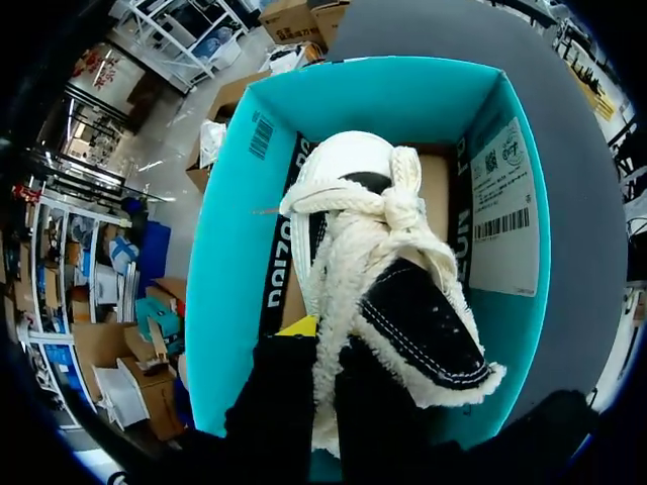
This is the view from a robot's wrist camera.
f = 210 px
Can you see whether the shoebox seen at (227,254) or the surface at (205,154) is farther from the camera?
The surface at (205,154) is further.
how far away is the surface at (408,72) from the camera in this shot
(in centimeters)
Somewhere near 11.5 centimetres.
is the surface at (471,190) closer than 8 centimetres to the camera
nope
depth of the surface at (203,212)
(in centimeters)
About 13.0 centimetres from the camera.
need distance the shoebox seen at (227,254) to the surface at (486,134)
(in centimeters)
Roughly 22.5 centimetres.
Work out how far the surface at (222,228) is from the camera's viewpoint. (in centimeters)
The depth is 14.8 centimetres.
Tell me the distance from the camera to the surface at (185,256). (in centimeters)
It's roughly 141.8 centimetres from the lens.
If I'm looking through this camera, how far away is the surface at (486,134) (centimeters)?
Estimated at 11.7 centimetres.
